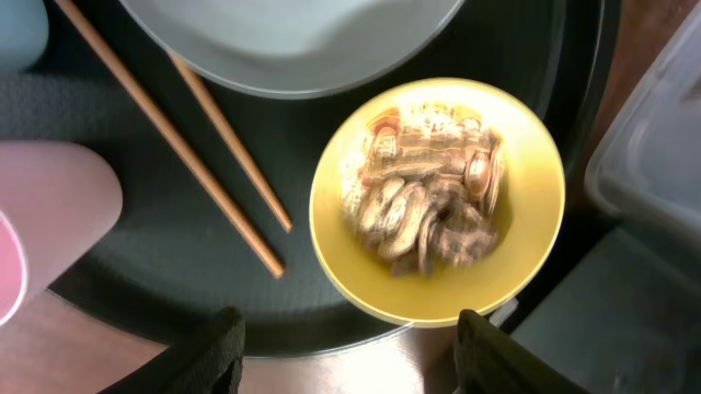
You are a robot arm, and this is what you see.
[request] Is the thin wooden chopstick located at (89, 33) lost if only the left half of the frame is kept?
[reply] no
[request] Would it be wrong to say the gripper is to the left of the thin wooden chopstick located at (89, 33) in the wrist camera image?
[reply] yes
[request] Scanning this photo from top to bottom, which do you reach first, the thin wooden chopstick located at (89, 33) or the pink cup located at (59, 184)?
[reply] the thin wooden chopstick
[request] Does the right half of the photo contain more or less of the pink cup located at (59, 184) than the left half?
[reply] less
